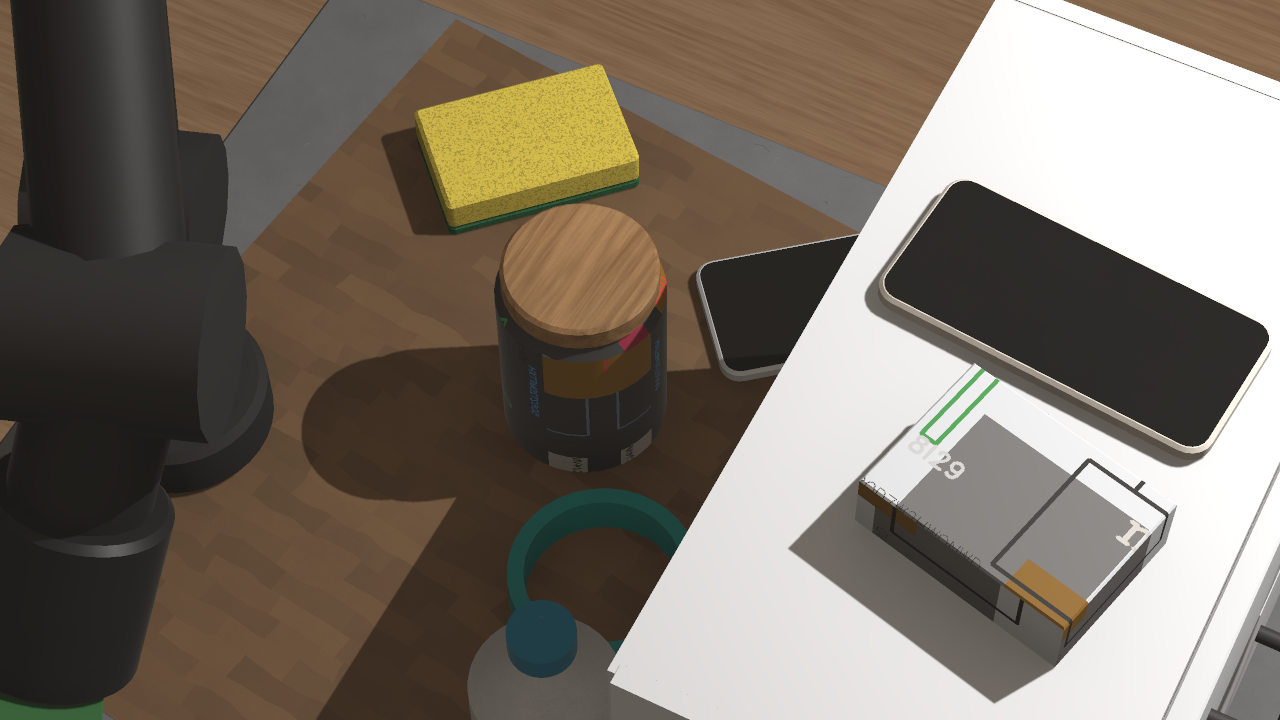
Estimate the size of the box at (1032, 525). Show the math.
Physical span ≈ 9.8 cm
Endpoints: (907, 432), (1122, 591)
Span in the image = √((1122 - 907)² + (591 - 432)²) = 267 px
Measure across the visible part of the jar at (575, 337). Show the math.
Physical span ≈ 8.0 cm
Endpoints: (498, 337), (666, 337)
Span in the image = 666 - 498 = 168 px
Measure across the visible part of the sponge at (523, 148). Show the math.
Physical span ≈ 10.7 cm
Endpoints: (429, 174), (625, 122)
Span in the image = √((625 - 429)² + (174 - 122)²) = 203 px
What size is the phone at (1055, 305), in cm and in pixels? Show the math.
Physical span ≈ 14.5 cm
Endpoints: (913, 232), (1240, 400)
Span in the image = √((1240 - 913)² + (400 - 232)²) = 368 px
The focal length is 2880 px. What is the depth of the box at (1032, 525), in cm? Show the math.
Distance from the camera = focal length × physical span / span in the image = 2880 × 9.8 / 267 = 105.7 cm
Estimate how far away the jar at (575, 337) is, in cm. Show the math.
Distance from the camera = focal length × physical span / span in the image = 2880 × 8.0 / 168 = 137.1 cm
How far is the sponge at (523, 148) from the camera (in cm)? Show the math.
Distance from the camera = focal length × physical span / span in the image = 2880 × 10.7 / 203 = 151.8 cm
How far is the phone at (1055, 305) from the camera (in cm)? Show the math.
Distance from the camera = focal length × physical span / span in the image = 2880 × 14.5 / 368 = 113.5 cm
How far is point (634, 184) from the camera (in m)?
1.527
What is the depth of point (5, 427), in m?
2.403
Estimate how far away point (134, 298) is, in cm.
99.9
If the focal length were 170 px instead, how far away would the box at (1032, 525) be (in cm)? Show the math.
Distance from the camera = focal length × physical span / span in the image = 170 × 9.8 / 267 = 6.2 cm
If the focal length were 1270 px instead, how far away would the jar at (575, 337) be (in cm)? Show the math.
Distance from the camera = focal length × physical span / span in the image = 1270 × 8.0 / 168 = 60.5 cm
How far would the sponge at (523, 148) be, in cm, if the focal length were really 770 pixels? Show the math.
Distance from the camera = focal length × physical span / span in the image = 770 × 10.7 / 203 = 40.6 cm
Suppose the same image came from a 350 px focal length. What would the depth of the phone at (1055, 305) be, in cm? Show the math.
Distance from the camera = focal length × physical span / span in the image = 350 × 14.5 / 368 = 13.8 cm
